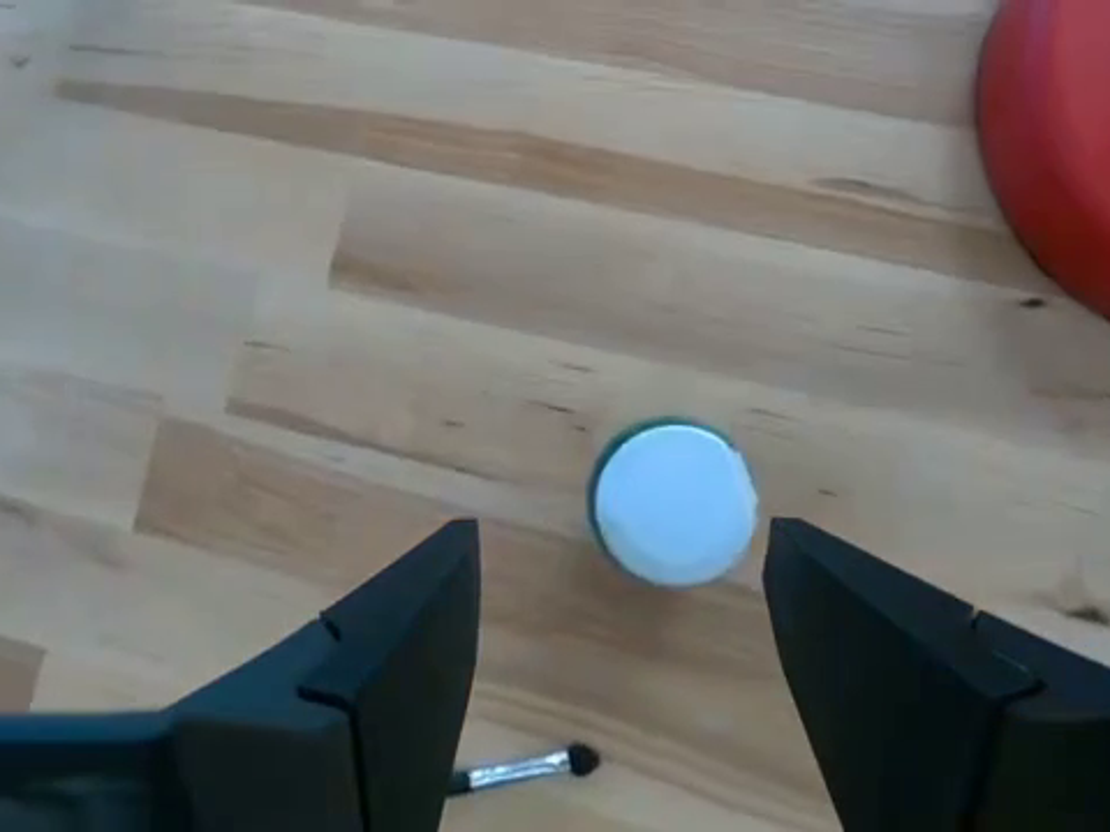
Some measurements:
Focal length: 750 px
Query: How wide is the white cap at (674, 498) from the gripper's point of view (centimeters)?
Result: About 2.8cm
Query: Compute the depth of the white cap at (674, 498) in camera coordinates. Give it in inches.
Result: About 5.0in
